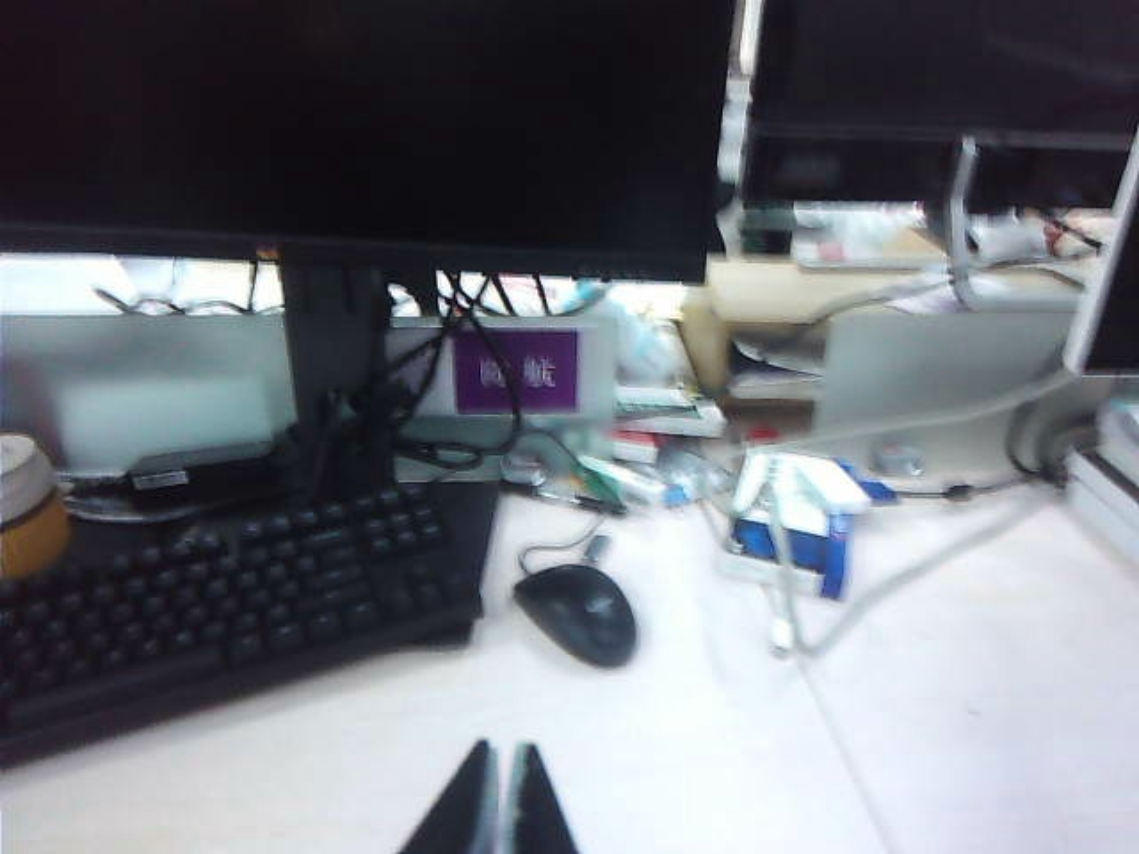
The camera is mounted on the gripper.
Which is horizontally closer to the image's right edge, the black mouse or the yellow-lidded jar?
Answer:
the black mouse
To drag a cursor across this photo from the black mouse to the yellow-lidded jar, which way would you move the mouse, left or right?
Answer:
left
